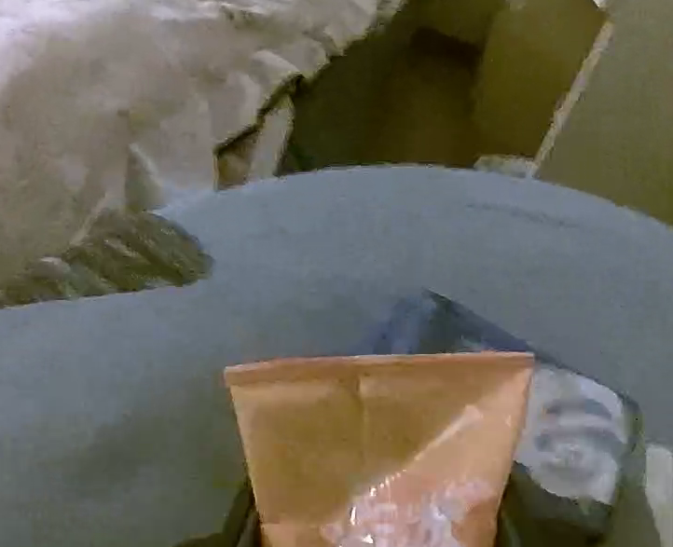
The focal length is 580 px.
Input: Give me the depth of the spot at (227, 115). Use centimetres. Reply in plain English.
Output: The spot at (227, 115) sits 43.8 cm from the camera.
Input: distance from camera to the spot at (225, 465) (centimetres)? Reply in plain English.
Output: From the look of it, the spot at (225, 465) is 12.4 cm from the camera.
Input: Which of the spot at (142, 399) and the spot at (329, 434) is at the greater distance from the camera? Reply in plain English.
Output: Between the spot at (142, 399) and the spot at (329, 434), the more distant from the lens is the spot at (142, 399).
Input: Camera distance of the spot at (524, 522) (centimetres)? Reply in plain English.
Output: The range from the camera to the spot at (524, 522) is 9.1 cm.
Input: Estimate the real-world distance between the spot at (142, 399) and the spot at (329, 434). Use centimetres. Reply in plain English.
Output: A straight line from the spot at (142, 399) to the spot at (329, 434) would be 5.3 cm long.
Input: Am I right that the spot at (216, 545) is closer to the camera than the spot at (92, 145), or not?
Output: yep
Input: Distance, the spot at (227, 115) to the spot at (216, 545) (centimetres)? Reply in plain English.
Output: A string stretched from the spot at (227, 115) to the spot at (216, 545) would measure 39.4 cm.
